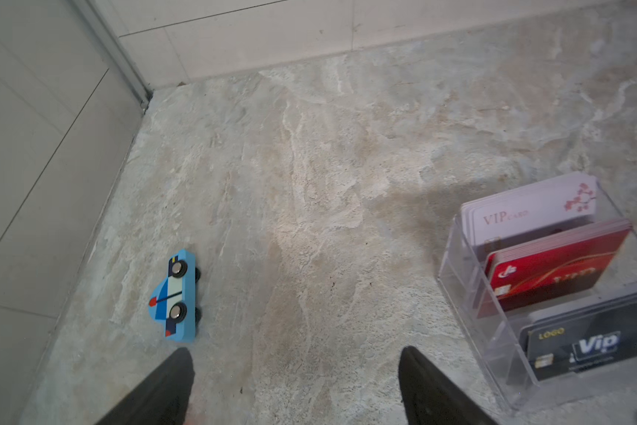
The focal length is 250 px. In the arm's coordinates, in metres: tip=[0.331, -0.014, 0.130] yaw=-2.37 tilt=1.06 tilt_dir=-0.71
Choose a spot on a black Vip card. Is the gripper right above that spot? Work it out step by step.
Black Vip card: at (556, 347)
Going straight down, the gripper lands at: (317, 378)
Error right in the image ≈ 0.153 m
Error up in the image ≈ 0.011 m
Image right, in the arm's axes = (cos(yaw), sin(yaw)) = (cos(-2.37), sin(-2.37)) = (-0.717, -0.697)
Image up, in the arm's axes = (-sin(yaw), cos(yaw)) = (0.697, -0.717)
Move = error right × image right + error up × image up = 0.153 × (-0.717, -0.697) + 0.011 × (0.697, -0.717) = (-0.102, -0.115) m
New position = tip + move = (0.331, -0.014) + (-0.102, -0.115) = (0.229, -0.129) m
Length of the move = √((-0.102)² + (-0.115)²) = 0.154 m
Lined up (within 0.02 m)? 0.154 ≥ 0.02, so no
